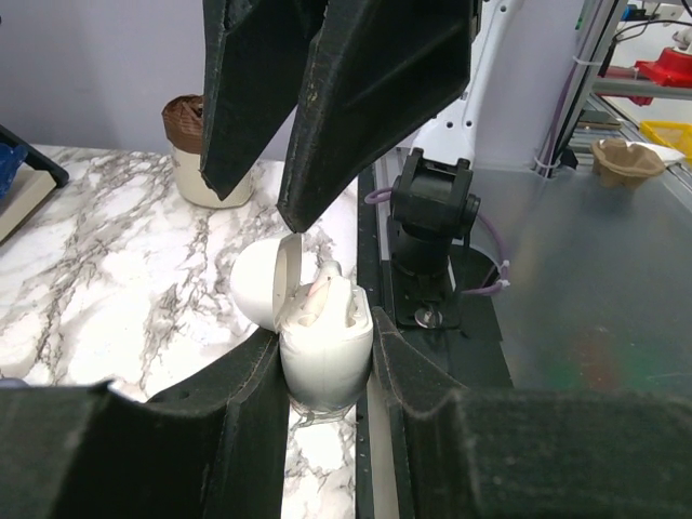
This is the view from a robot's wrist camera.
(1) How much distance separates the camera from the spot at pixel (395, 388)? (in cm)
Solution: 7.9 centimetres
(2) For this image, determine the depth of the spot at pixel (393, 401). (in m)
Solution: 0.073 metres
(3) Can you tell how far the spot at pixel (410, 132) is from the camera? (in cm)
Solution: 14.7 centimetres
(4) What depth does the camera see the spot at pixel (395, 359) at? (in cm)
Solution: 9.3 centimetres
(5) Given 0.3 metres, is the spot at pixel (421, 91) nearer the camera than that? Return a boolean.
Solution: true
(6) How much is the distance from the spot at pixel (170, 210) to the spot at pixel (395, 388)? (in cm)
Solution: 57.4 centimetres
